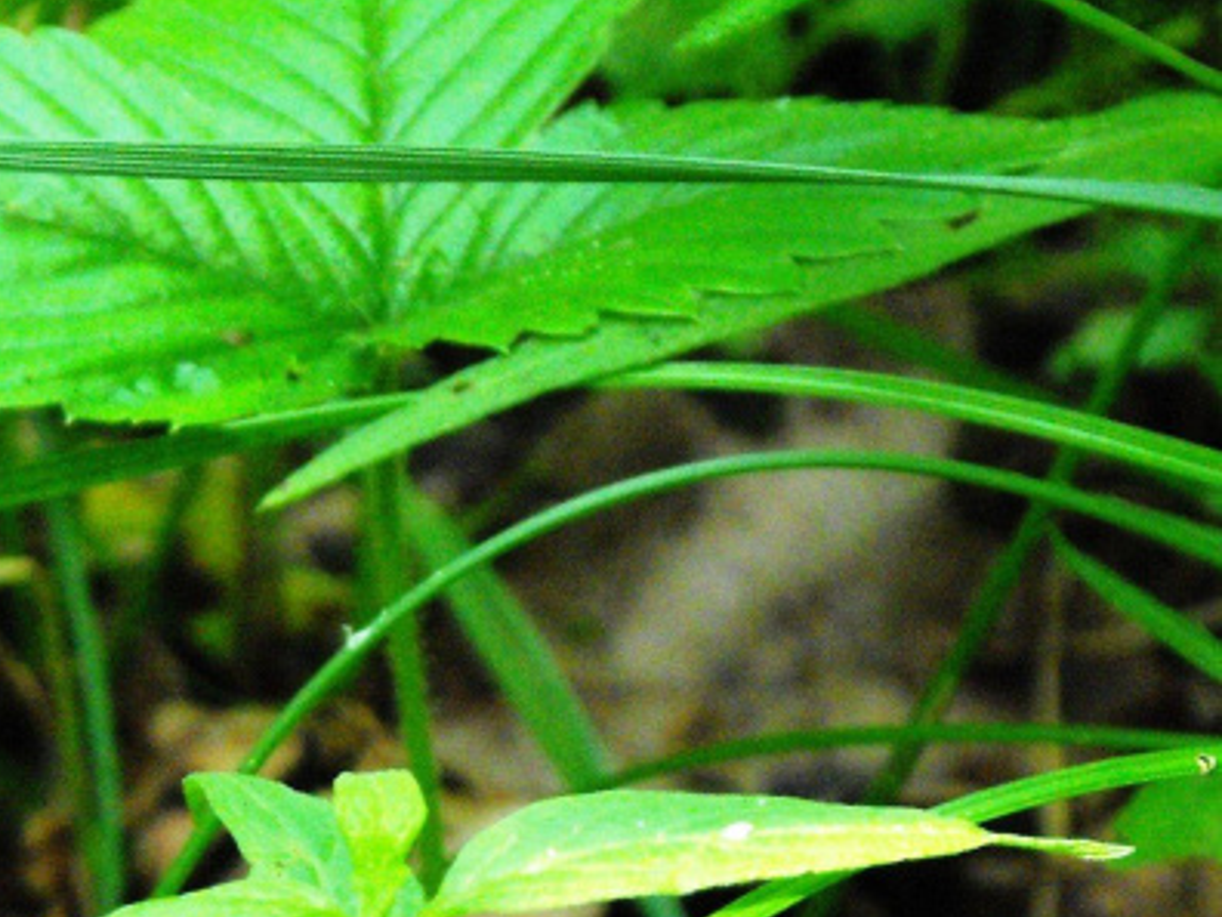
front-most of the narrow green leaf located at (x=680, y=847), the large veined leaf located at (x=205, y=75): narrow green leaf
